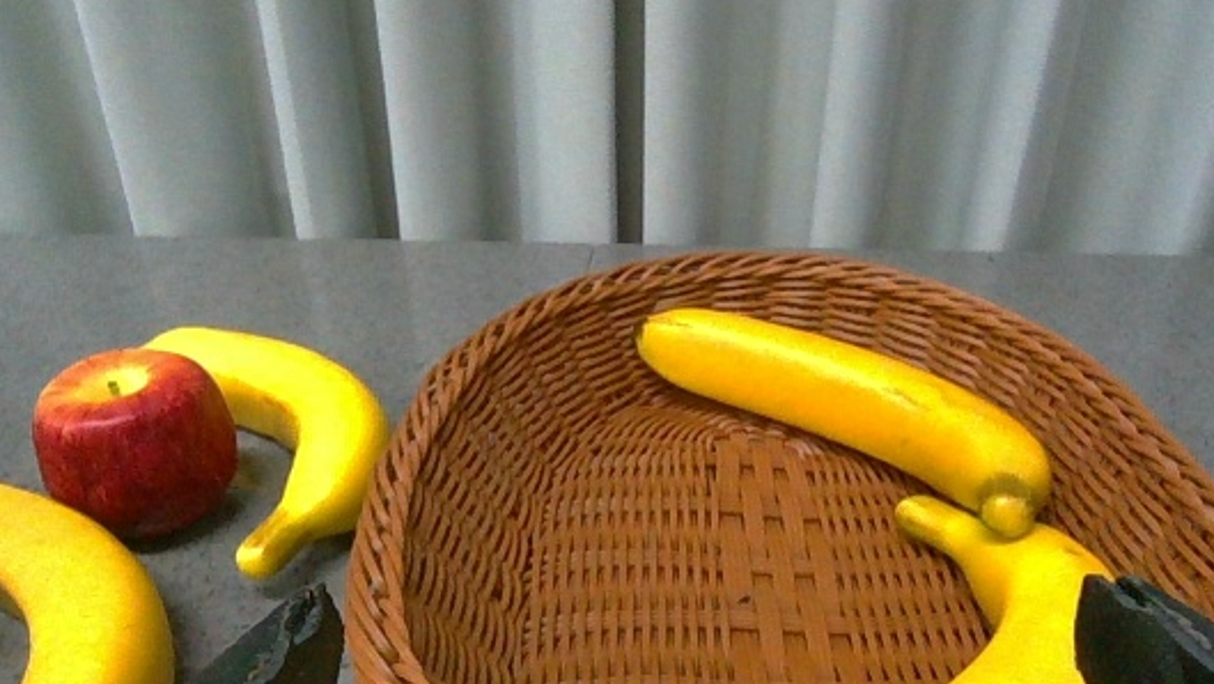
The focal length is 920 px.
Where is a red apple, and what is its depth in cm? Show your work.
Pixel: (134, 423)
Edge pixels: (134, 350), (134, 538)
Span in pixels = 538 - 350 = 188 px
Real span ≈ 7.5 cm
Depth = focal length × real span / span in pixels = 920 × 7.5 / 188 = 36.7 cm
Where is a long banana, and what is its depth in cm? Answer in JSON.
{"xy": [288, 393], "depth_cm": 39.2}
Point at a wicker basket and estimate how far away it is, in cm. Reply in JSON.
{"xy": [639, 600], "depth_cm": 31.7}
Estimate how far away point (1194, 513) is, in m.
0.274
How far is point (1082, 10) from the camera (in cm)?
57.7
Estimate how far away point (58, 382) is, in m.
0.354
